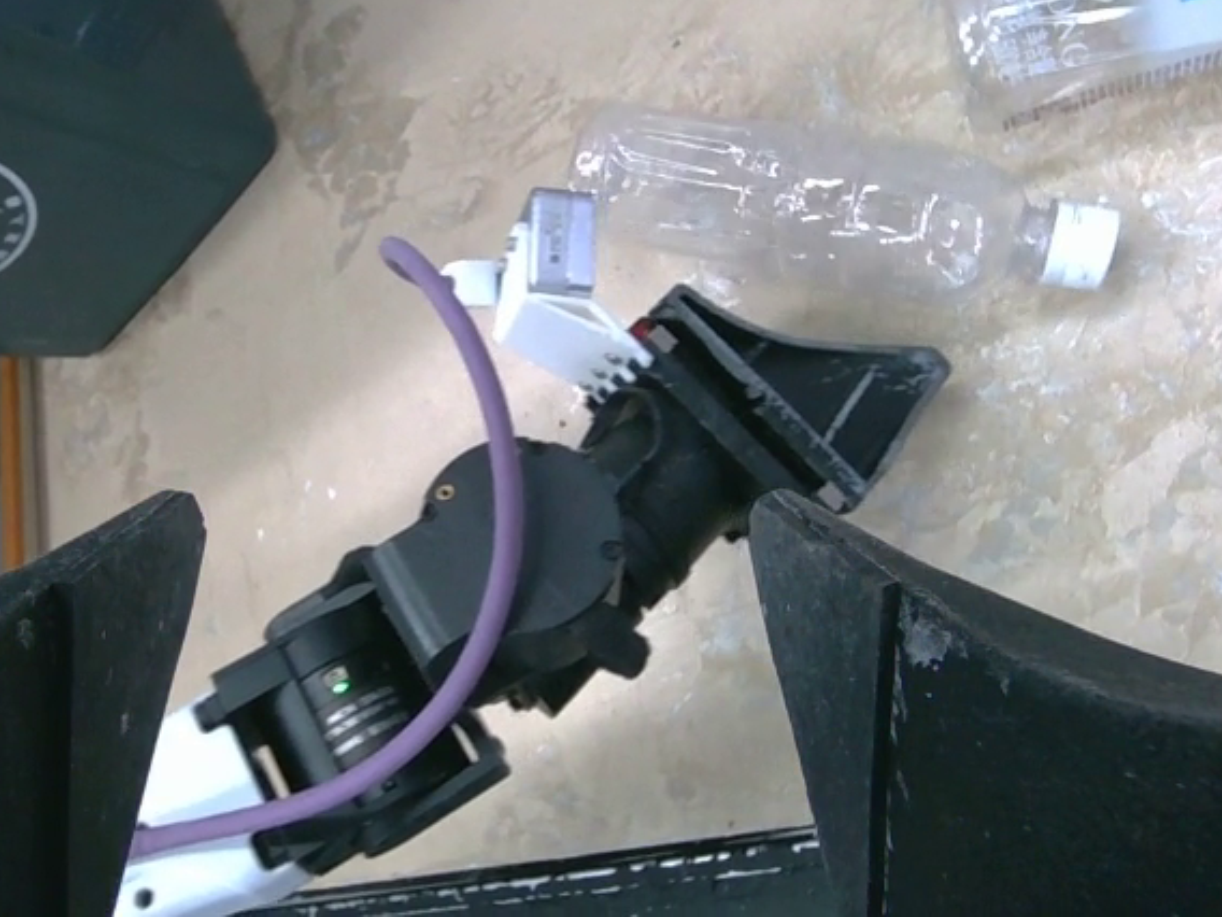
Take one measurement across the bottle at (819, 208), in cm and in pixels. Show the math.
Real size ≈ 20.8 cm
Opposite edges: (573, 172), (1112, 251)
Size in the image = √((1112 - 573)² + (251 - 172)²) = 545 px
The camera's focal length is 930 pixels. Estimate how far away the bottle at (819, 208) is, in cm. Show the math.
Distance = focal length × real size / size in the image = 930 × 20.8 / 545 = 35.5 cm
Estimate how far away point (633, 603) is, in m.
0.318
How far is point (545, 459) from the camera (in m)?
0.255
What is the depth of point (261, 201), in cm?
64.4
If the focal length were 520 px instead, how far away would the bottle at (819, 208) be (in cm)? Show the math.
Distance = focal length × real size / size in the image = 520 × 20.8 / 545 = 19.8 cm
